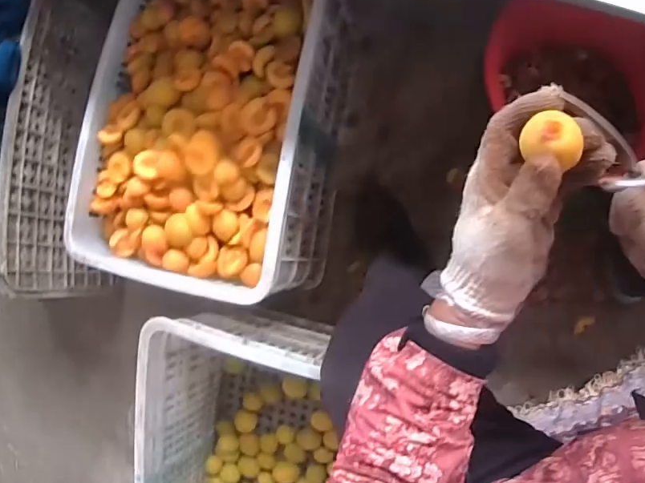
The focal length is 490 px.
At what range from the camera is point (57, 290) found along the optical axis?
74.8 centimetres

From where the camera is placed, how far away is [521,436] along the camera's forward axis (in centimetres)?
46.5

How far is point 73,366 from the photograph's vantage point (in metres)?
0.943

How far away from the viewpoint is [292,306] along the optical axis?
88.8 cm

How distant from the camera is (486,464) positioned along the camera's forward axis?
1.430 ft

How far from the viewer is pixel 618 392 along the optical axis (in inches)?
22.11

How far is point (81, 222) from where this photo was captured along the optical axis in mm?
691

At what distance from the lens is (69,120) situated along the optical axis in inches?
29.99

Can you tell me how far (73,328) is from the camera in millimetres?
952

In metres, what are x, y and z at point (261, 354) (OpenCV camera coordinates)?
(-0.080, 0.143, 0.611)

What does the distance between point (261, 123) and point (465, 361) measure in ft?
1.389

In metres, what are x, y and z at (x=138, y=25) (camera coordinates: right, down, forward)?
(-0.309, -0.331, 0.701)

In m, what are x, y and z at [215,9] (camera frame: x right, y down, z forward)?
(-0.176, -0.350, 0.688)
